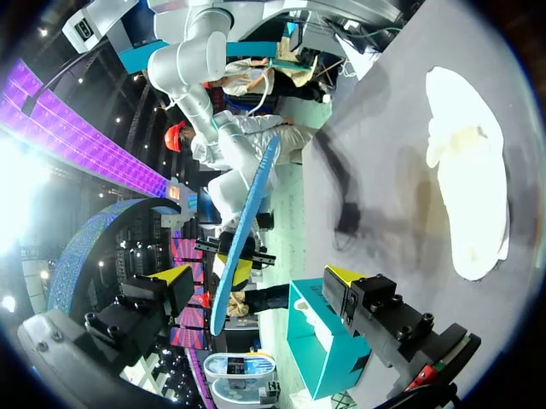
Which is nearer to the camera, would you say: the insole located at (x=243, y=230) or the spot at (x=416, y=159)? the insole located at (x=243, y=230)
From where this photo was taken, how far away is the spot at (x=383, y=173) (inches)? roughly 13.8 inches
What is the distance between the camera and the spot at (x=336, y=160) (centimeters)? roughly 57.5 centimeters
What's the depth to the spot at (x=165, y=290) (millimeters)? roughly 64 millimeters
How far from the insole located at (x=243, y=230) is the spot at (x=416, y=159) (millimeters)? roughly 332 millimeters
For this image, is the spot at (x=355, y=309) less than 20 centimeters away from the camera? yep
